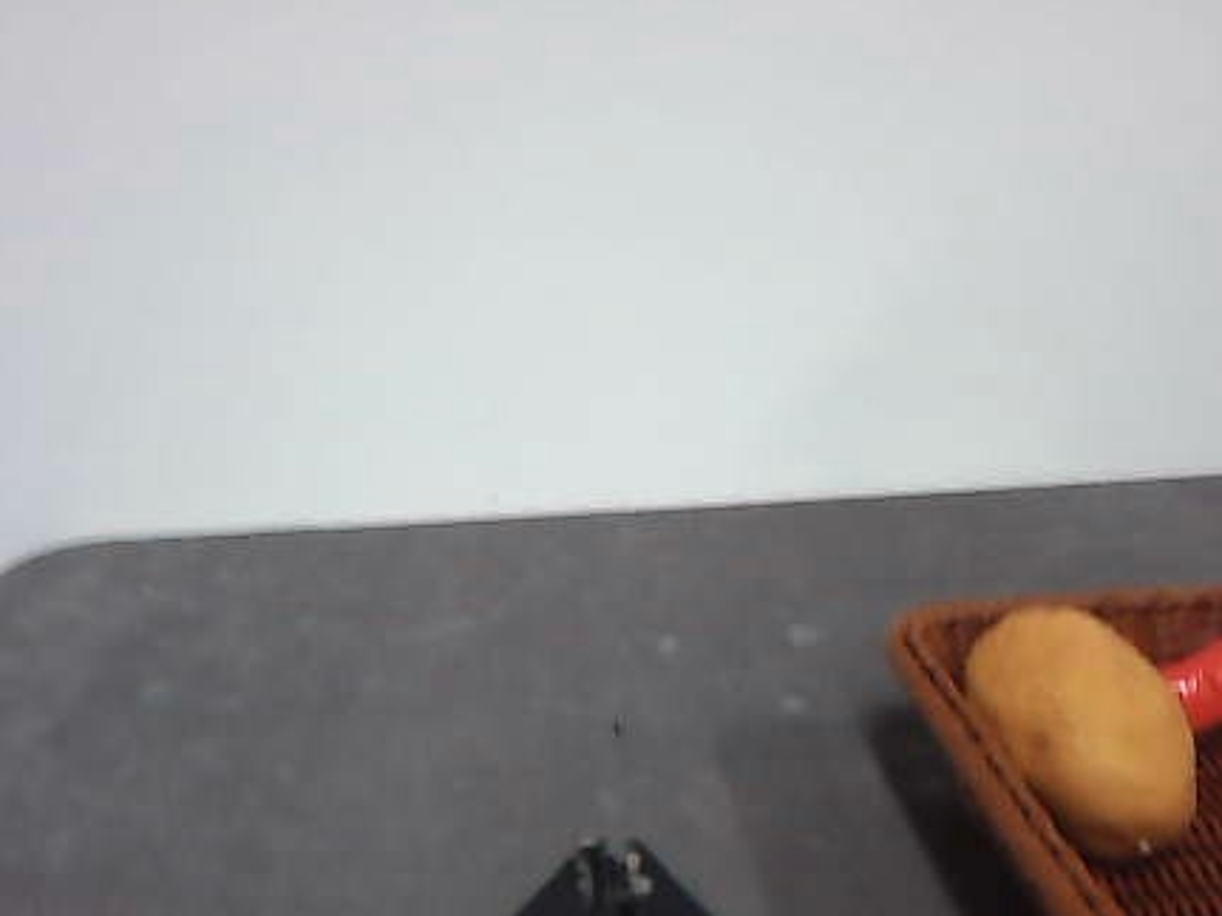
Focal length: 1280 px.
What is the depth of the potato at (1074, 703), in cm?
40.5
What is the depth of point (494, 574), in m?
0.69
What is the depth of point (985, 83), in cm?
68.9
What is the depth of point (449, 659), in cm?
59.5
